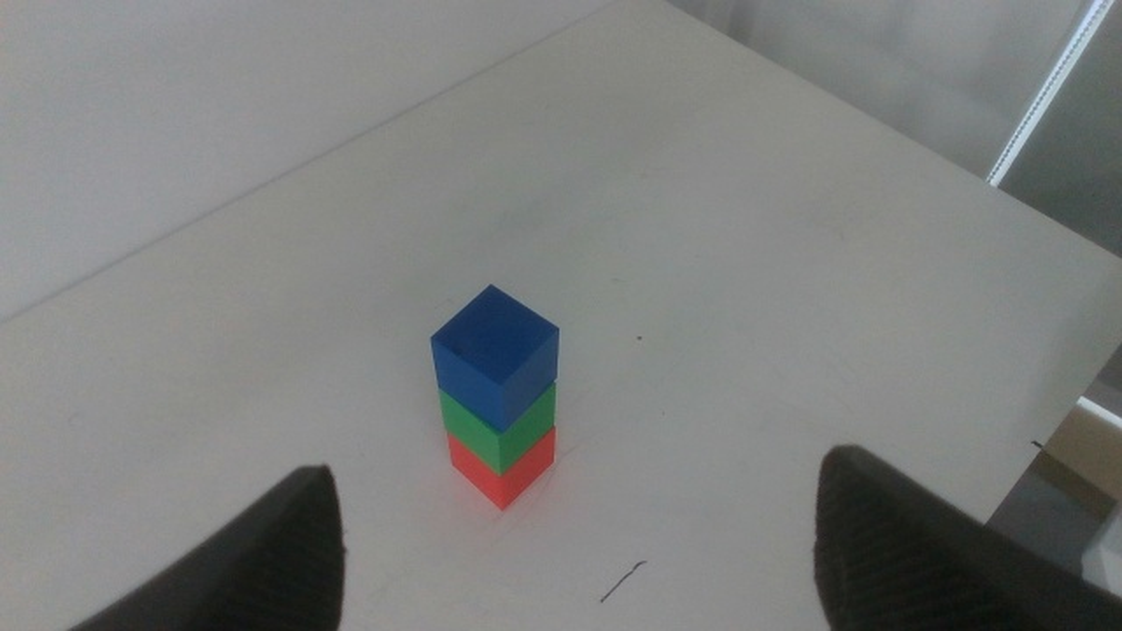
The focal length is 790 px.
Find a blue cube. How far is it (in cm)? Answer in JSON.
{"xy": [497, 340], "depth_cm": 41.9}
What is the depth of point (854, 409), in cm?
58.1
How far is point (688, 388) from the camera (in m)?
0.596
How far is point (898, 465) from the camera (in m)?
0.554
